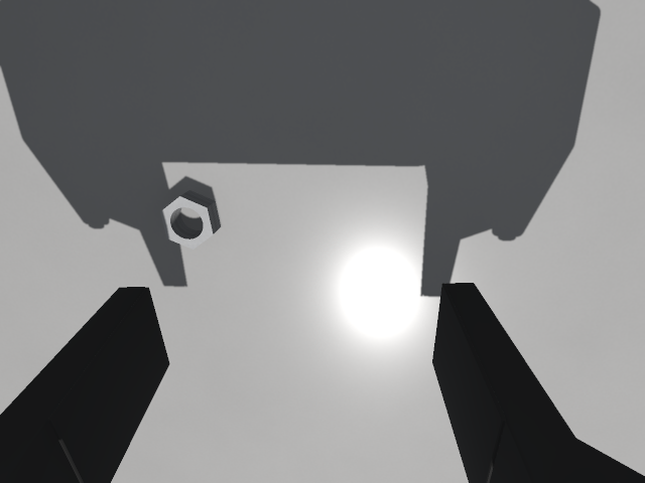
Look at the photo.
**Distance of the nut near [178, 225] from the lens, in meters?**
0.109 m

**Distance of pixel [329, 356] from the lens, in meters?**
0.125 m

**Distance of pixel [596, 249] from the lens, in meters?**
0.106 m

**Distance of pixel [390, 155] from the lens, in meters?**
0.101 m

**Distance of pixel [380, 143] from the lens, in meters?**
0.100 m

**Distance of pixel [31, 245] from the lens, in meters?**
0.119 m

